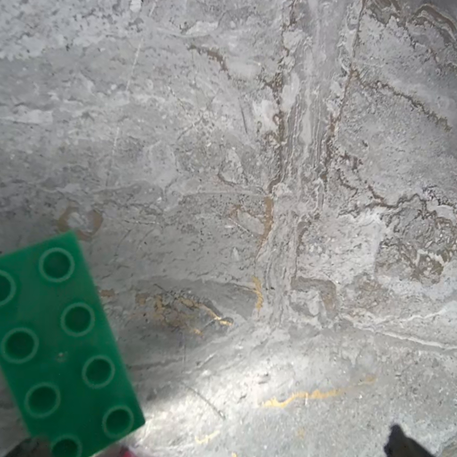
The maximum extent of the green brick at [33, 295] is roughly 6.1 centimeters.
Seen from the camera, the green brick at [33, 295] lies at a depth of 10.3 centimeters.
